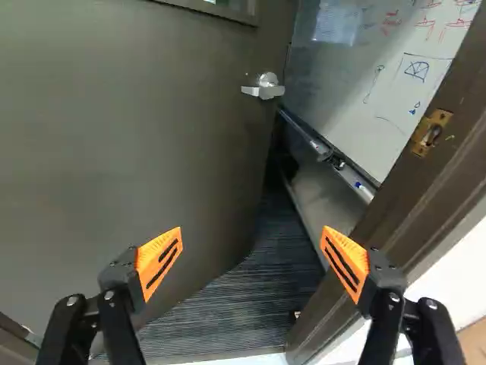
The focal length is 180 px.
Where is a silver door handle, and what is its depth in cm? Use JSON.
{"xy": [269, 89], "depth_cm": 56.3}
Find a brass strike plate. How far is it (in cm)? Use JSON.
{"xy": [429, 131], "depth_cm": 26.7}
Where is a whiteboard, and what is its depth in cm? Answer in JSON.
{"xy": [368, 64], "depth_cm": 78.2}
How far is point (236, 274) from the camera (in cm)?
110.9
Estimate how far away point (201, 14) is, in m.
0.398
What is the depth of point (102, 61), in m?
0.331
